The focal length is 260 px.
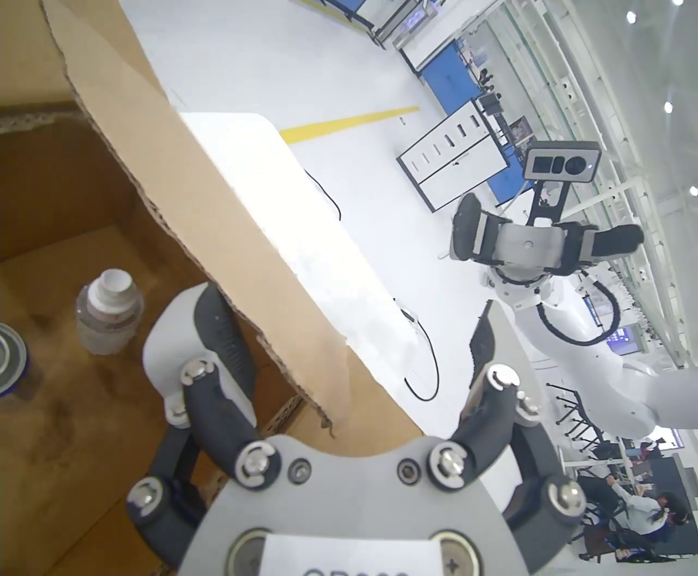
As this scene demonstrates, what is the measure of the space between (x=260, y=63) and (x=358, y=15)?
2.909 meters

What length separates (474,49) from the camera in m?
4.587

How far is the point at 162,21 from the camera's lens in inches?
44.88

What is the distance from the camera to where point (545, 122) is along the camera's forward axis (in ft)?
15.956

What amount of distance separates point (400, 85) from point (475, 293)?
319.3 cm

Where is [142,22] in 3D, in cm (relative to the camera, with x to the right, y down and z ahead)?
(-98.0, -122.4, 105.5)

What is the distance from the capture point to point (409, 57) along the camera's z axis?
4.387 meters

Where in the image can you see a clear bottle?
[110,317]

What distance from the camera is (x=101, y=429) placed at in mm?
199

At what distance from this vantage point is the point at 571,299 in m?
0.351

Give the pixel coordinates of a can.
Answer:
(12, 360)

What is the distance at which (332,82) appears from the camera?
2226mm

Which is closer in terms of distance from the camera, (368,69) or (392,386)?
(392,386)

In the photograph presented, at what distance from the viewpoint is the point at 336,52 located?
100.38 inches

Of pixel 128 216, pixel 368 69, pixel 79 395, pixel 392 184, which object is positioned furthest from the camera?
pixel 368 69

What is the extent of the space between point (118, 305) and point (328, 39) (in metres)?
3.493

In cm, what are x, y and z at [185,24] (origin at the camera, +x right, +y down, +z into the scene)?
(-89.6, -139.4, 124.9)

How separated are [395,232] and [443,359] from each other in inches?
40.04

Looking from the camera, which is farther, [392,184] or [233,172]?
[392,184]
